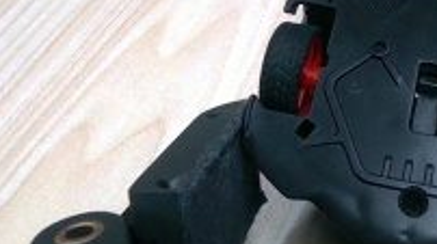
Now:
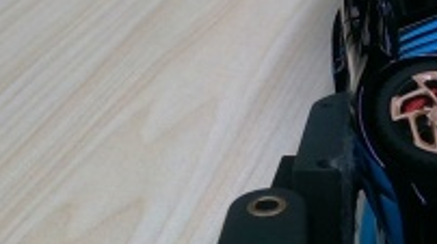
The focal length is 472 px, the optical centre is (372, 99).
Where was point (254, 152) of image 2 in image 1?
hidden
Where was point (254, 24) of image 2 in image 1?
out of view
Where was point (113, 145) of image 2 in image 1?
[129, 62]
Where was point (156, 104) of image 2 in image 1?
[172, 18]
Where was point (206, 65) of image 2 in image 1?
out of view
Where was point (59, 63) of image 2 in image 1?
out of view
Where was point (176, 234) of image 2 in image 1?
hidden
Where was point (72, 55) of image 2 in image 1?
out of view
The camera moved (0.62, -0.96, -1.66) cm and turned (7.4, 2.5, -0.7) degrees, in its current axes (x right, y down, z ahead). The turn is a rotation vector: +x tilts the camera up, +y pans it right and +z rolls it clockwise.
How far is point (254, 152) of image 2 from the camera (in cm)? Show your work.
In image 1: hidden, so can't triangulate
Estimated depth: about 15.4 cm
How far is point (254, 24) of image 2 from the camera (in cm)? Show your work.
In image 1: out of view, so can't triangulate
Estimated depth: about 18.9 cm
